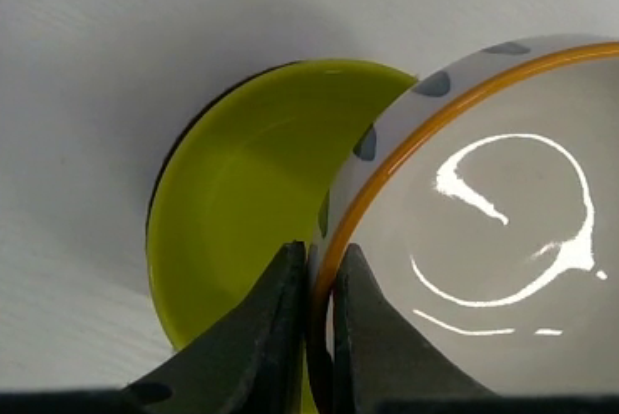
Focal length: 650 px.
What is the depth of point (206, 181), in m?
0.213
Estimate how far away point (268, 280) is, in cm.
11.5
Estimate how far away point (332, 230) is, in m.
0.119
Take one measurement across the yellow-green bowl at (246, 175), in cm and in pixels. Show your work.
Real span ~ 9.0 cm
Edge pixels: (159, 316), (329, 61)
Apparent span = sqrt((329 - 159)**2 + (316 - 61)**2) = 306 px
